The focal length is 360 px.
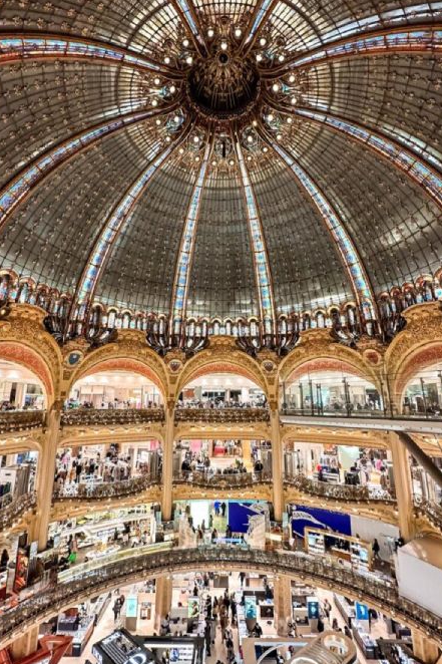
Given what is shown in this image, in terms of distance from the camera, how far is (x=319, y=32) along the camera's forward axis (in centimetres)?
1777

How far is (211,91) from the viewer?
21.7 m

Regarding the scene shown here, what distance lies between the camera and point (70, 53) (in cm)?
1623

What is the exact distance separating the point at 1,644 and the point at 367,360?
26.1m

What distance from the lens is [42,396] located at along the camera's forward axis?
94.0 feet

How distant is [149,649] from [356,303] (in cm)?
2509

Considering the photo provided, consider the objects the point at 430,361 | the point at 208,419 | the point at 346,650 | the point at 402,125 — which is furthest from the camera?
the point at 208,419

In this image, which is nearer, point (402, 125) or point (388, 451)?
point (402, 125)

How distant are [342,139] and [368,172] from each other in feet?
8.61

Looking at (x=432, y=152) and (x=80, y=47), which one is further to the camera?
(x=432, y=152)

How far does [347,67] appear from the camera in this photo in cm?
1863

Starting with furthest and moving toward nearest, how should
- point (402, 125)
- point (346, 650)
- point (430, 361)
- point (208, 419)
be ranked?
point (208, 419), point (430, 361), point (402, 125), point (346, 650)

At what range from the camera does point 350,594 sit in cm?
2146

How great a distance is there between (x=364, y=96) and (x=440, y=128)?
14.0ft

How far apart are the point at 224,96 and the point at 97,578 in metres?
29.9

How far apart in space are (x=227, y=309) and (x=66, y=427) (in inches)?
615

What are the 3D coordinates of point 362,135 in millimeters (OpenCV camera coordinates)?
(8219, -11416, 21199)

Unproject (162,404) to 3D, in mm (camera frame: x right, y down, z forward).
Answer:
(-4746, 5909, 29404)

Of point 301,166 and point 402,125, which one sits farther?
point 301,166

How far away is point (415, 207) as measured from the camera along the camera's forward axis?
74.6 feet

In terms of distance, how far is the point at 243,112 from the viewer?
2222 centimetres

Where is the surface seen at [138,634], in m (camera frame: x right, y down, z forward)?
(-5.62, 20.62, 24.67)

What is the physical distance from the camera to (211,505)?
31239 millimetres
